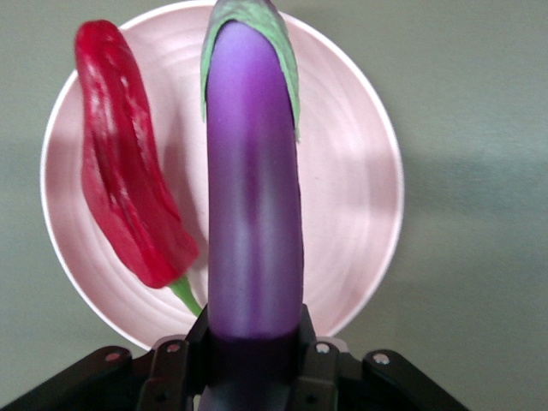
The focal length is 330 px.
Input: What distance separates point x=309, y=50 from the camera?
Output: 165 mm
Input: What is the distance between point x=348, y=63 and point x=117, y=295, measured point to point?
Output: 186 mm
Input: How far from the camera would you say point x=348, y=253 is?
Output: 186 mm
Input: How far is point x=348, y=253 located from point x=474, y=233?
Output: 75 mm
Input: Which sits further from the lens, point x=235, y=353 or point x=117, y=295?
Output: point x=117, y=295
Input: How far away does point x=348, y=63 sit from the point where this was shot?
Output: 160 mm
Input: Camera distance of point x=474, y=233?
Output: 191 mm
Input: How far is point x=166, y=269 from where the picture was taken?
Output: 167 mm
